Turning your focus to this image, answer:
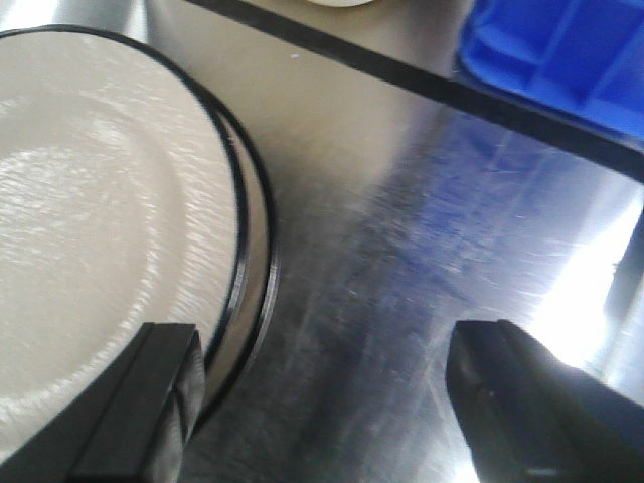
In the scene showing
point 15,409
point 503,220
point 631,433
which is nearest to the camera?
point 631,433

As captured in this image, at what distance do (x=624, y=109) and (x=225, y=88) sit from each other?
0.218 meters

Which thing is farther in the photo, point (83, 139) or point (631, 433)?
point (83, 139)

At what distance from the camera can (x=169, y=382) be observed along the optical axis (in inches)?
3.35

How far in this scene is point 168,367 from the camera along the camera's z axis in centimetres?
8.9

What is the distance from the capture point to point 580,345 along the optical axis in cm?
24.2

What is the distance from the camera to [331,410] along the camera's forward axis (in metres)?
0.238

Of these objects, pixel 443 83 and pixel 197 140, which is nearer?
pixel 197 140

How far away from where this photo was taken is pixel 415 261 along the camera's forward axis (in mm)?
260

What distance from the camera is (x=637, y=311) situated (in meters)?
0.244

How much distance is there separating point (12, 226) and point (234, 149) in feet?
0.396

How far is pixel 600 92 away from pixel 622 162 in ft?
0.133

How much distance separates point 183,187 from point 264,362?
0.094 meters

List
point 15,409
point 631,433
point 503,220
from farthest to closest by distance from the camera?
point 503,220
point 15,409
point 631,433

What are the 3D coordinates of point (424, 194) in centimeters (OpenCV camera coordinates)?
(5.6, -1.7, 27.2)

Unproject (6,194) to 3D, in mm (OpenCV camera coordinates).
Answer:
(-157, -16, 247)

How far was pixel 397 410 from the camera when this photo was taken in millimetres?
237

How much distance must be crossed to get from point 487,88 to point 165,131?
0.181 meters

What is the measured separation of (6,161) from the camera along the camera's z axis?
251 millimetres

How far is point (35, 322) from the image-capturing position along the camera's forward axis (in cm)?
22.6

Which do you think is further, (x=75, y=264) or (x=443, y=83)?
(x=443, y=83)

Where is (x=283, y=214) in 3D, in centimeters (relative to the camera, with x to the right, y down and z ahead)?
(-2.2, -0.6, 27.2)

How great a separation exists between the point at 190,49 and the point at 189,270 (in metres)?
0.163
